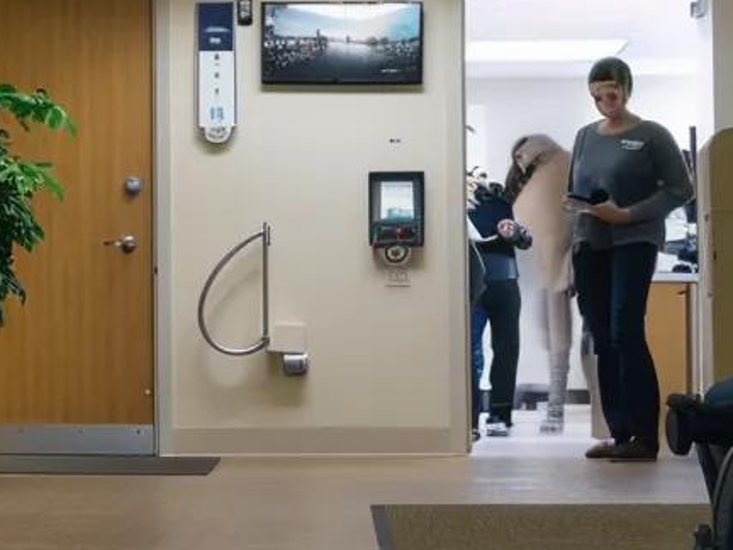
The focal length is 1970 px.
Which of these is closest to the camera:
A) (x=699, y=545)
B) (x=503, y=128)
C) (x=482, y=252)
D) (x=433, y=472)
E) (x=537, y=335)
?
(x=699, y=545)

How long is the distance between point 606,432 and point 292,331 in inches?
55.5

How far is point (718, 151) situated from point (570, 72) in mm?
9157

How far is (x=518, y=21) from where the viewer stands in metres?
13.7

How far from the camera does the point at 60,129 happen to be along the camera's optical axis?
821 cm

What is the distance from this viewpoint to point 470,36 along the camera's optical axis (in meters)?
14.3

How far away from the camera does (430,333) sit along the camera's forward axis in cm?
863

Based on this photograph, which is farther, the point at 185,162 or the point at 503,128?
the point at 503,128

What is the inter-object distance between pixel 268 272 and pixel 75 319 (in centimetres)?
88

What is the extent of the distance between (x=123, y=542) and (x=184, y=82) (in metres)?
3.60

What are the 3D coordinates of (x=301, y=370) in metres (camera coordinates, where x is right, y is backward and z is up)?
(-0.29, -8.60, -0.42)

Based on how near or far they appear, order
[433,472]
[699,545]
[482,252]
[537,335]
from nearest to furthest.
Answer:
[699,545] → [433,472] → [482,252] → [537,335]

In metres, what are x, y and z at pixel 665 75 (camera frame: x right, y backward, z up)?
(2.43, -16.25, 1.63)

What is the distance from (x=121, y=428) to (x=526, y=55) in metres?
7.61

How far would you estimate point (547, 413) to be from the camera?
10.5m

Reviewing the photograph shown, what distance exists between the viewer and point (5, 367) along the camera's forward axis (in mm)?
8656

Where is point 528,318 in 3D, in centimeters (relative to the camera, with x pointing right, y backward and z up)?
(106, -1325, -28)

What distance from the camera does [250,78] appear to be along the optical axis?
8642mm

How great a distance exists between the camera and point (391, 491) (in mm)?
6887

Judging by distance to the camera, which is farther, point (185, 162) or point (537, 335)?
point (537, 335)

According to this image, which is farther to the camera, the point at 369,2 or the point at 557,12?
the point at 557,12

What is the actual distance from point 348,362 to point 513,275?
1.18 meters

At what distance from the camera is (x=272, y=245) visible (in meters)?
8.63
